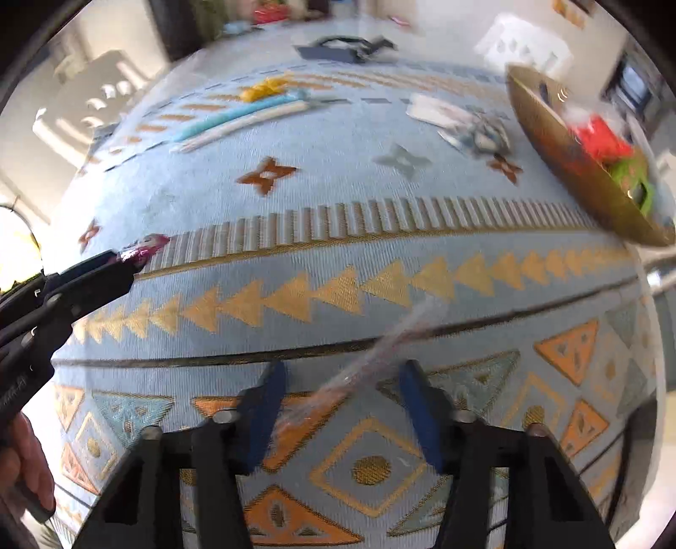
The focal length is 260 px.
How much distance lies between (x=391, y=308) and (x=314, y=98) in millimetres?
229

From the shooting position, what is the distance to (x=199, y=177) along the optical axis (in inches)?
6.85

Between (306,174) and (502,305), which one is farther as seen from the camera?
(306,174)

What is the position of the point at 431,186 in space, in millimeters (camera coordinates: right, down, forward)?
(63, -79, 163)

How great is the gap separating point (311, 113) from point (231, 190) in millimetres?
111

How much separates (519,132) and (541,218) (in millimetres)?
136

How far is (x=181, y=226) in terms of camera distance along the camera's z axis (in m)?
0.158

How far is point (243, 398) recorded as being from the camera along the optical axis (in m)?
0.087

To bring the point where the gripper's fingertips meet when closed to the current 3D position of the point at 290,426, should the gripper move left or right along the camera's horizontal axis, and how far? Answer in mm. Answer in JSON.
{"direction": "left", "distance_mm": 26}

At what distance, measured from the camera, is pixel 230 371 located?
0.126 meters

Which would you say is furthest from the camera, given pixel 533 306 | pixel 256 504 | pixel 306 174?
pixel 306 174

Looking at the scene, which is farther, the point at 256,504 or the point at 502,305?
the point at 502,305

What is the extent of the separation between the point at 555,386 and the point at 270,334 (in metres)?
0.177

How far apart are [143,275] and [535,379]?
26.8 centimetres

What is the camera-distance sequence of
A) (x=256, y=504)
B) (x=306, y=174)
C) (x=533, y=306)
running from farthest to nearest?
1. (x=306, y=174)
2. (x=533, y=306)
3. (x=256, y=504)

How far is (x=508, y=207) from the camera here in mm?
158

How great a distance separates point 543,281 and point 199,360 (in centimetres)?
22.3

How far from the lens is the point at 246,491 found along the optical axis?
0.341ft

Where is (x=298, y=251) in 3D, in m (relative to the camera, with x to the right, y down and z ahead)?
(-0.025, -0.027, 0.147)

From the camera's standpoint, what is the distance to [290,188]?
164 millimetres

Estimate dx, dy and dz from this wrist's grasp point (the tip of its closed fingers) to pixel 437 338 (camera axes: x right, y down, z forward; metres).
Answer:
(0.050, -0.016, 0.000)

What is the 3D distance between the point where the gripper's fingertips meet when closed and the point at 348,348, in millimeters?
12

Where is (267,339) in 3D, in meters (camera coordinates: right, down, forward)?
(-0.038, 0.021, 0.132)

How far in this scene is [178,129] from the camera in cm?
20.6

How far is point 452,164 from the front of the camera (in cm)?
17.2

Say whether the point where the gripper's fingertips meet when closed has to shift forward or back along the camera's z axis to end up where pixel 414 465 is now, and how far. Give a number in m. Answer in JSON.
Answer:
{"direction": "back", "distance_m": 0.021}
